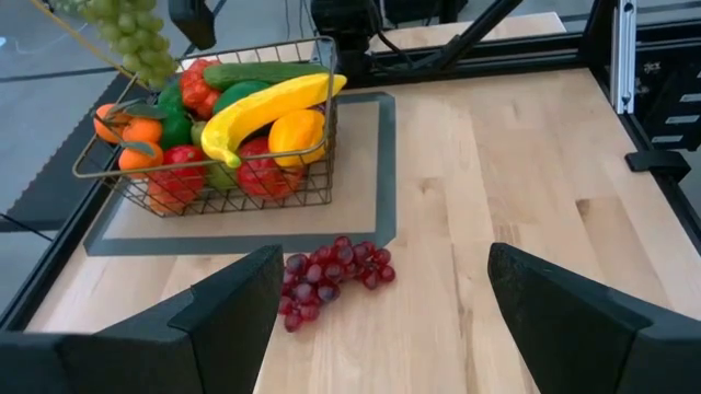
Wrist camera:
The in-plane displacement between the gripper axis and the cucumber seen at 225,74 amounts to 0.167 m left and 0.053 m up.
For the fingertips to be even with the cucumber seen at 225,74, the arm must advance 0.358 m.
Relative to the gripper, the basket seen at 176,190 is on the left.
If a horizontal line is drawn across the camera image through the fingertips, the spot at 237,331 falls below it.
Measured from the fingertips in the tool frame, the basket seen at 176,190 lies 0.220 m left, 0.077 m down and 0.300 m forward.
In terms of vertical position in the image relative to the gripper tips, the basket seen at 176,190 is further up.
